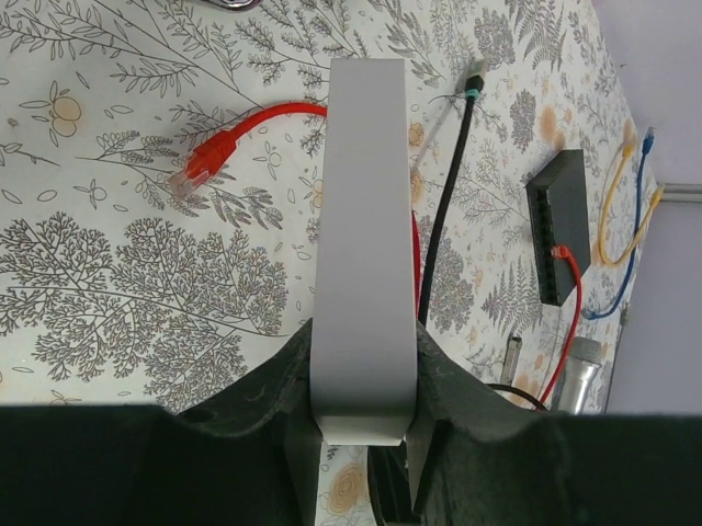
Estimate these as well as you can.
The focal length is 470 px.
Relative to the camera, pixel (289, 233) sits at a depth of 29.1 centimeters.
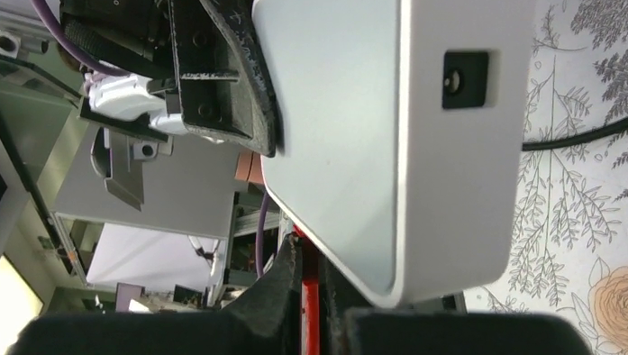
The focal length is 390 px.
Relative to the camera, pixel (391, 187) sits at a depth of 6.3 centimeters.
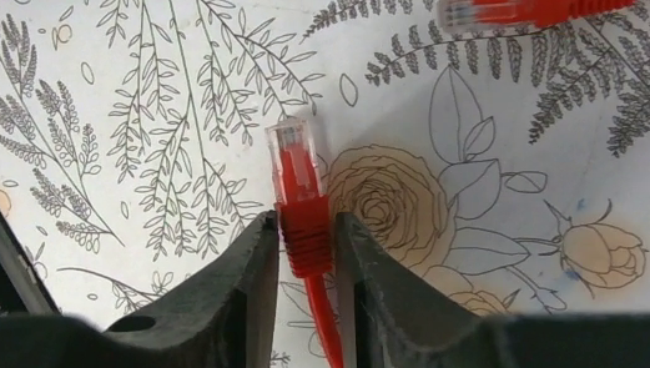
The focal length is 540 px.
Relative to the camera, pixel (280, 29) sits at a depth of 15.5 centimeters.
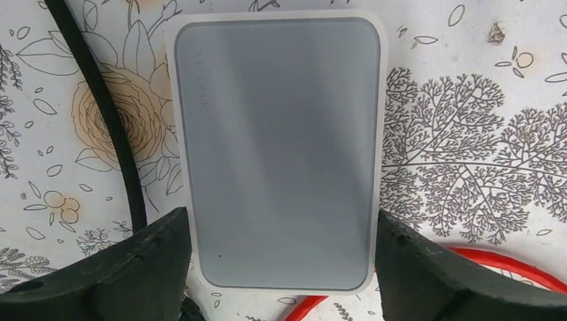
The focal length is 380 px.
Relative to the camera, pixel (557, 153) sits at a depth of 14.2 centimeters.
